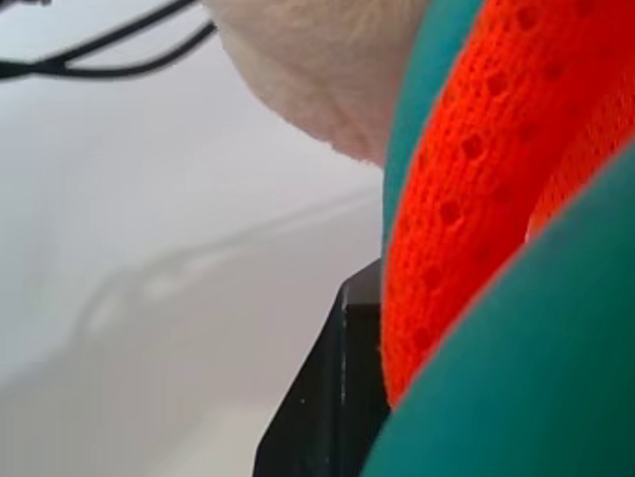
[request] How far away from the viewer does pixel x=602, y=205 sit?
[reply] approximately 5.4 centimetres
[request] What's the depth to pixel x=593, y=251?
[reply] approximately 5.3 centimetres
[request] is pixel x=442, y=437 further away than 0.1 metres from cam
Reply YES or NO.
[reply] NO
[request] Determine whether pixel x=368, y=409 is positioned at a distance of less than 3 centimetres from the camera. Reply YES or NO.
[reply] NO
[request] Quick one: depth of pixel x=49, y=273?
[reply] approximately 37.4 centimetres
